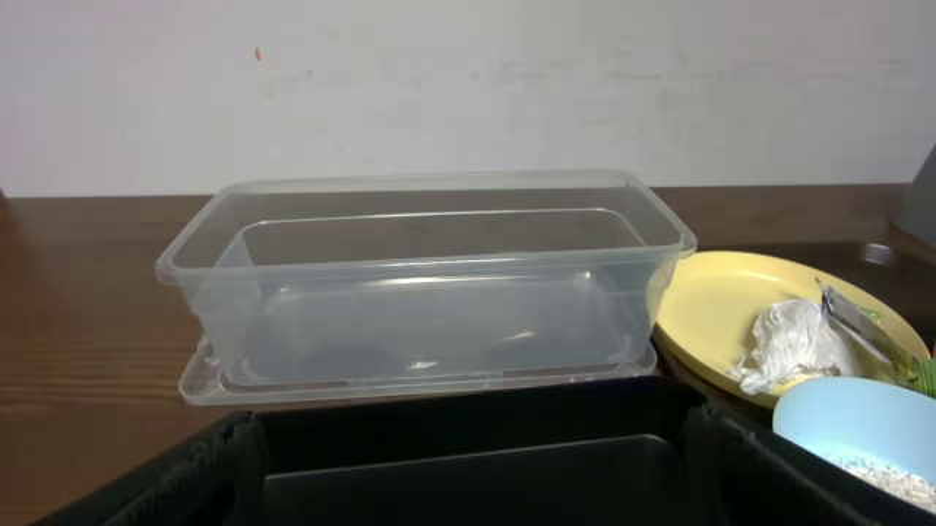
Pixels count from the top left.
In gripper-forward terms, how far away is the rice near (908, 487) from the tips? 9.5 cm
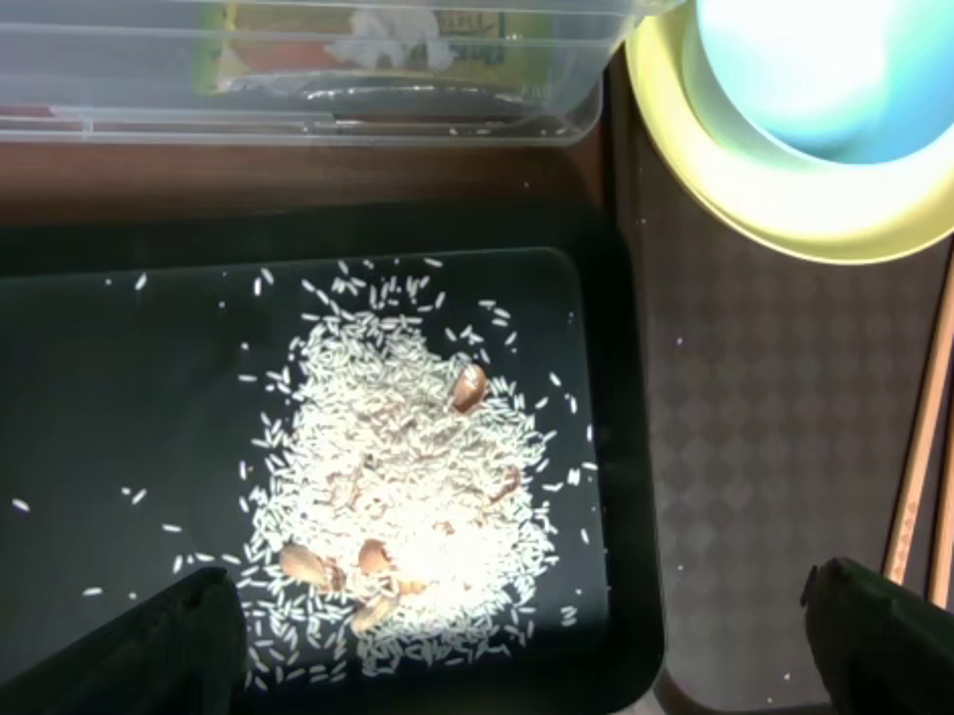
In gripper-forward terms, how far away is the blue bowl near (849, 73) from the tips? 25.6 cm
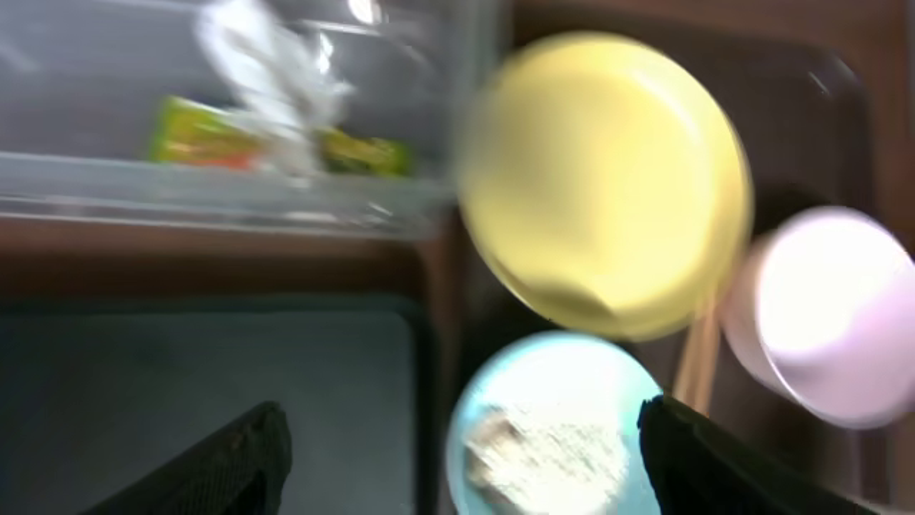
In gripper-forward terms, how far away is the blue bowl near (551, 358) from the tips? 13.6 cm
